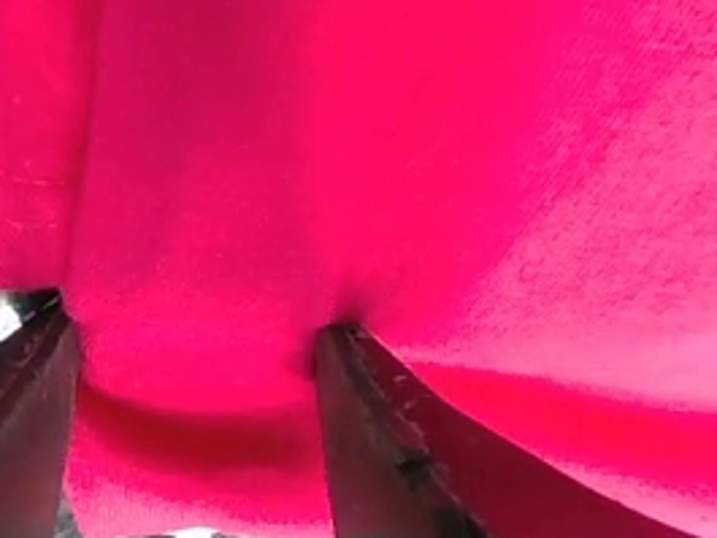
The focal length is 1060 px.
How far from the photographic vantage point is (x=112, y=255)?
12.6 centimetres

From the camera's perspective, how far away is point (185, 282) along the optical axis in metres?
0.128

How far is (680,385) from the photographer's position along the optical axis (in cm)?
16.3

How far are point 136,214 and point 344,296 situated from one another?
3.0 centimetres

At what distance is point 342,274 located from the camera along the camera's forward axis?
134 millimetres

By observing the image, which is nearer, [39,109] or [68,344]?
[39,109]

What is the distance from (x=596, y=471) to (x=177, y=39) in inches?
3.93

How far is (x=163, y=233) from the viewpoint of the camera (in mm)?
124

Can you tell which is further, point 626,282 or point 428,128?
point 626,282

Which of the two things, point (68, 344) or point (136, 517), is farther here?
point (136, 517)

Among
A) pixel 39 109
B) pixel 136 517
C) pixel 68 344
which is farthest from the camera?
pixel 136 517

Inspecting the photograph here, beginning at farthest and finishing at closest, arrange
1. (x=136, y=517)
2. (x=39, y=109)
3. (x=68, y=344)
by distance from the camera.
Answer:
1. (x=136, y=517)
2. (x=68, y=344)
3. (x=39, y=109)

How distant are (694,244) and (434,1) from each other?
51mm

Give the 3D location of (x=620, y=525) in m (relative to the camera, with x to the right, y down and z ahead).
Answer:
(0.019, 0.019, 0.081)

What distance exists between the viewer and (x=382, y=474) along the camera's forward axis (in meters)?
0.106

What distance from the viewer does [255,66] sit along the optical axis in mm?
113

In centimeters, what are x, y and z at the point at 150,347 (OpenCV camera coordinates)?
(-2.7, 1.0, 13.7)

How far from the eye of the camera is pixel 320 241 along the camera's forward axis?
0.130 m

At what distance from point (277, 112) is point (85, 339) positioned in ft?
0.142

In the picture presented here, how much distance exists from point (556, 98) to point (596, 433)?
6.5 centimetres

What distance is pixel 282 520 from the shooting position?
0.166m

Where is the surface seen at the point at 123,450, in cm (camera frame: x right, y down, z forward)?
(-3.5, 2.7, 15.3)

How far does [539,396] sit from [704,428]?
0.029 metres
